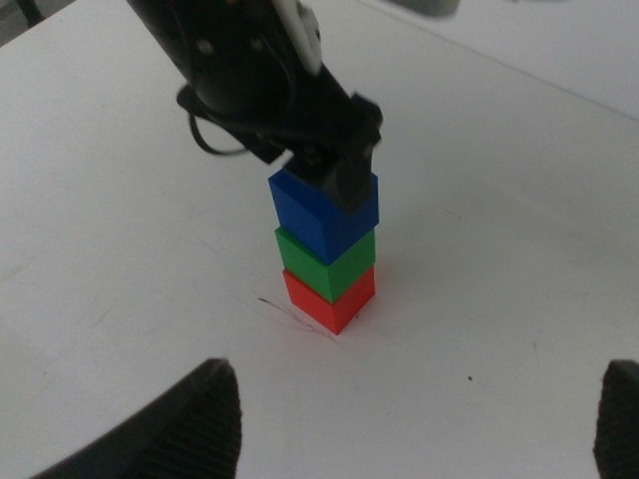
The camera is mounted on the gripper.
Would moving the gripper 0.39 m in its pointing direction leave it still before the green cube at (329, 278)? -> nope
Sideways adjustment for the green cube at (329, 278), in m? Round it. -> 0.05 m left
